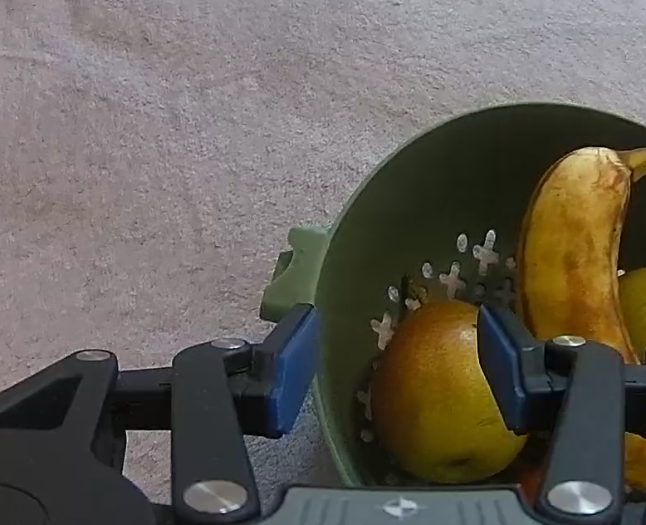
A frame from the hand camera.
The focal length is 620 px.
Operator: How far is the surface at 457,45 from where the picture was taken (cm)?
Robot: Looks like 33.7 cm.
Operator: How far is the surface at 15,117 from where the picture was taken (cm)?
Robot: Looks like 29.0 cm.
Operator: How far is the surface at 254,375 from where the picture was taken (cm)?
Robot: Looks like 11.3 cm.
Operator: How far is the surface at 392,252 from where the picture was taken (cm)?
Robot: Looks like 24.5 cm.
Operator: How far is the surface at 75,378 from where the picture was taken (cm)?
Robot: Looks like 9.5 cm.
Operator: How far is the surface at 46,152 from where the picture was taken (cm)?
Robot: Looks like 28.3 cm.
